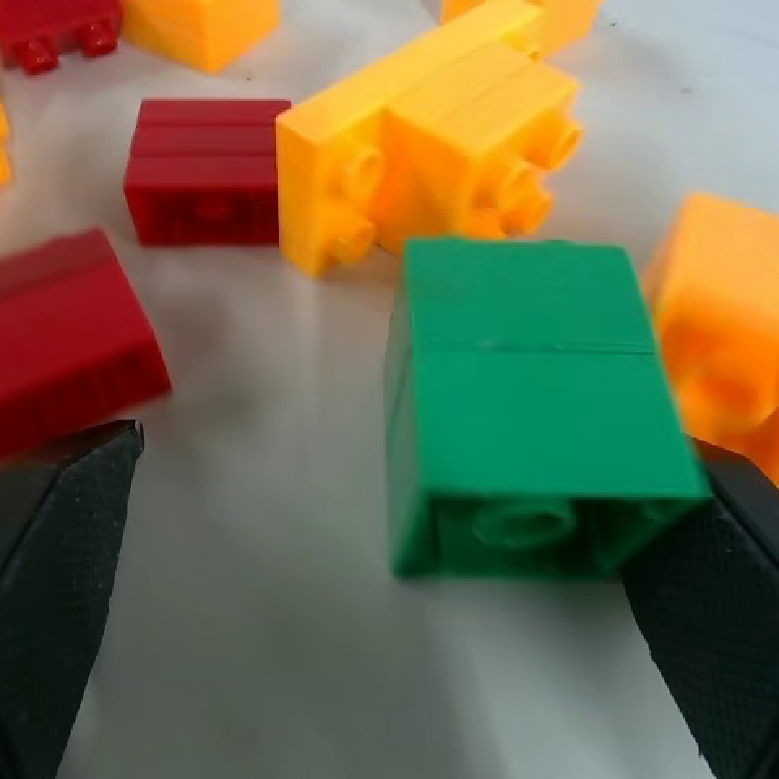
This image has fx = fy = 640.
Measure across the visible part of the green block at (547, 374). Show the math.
Real size: about 4.8 cm
Edges: (547, 242), (547, 580)
Apparent size = 580 - 242 = 338 px
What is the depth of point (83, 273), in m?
0.10
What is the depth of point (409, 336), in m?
0.08
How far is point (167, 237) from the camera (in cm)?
12.7
